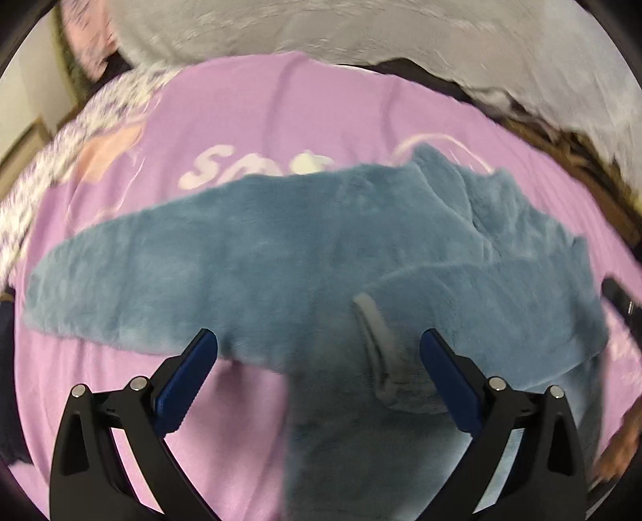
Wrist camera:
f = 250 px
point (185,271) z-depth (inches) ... 6
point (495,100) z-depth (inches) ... 13
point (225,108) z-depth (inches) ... 11
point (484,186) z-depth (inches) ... 8
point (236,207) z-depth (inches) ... 7
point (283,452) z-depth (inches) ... 4
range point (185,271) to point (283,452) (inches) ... 5
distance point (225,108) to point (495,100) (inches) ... 20
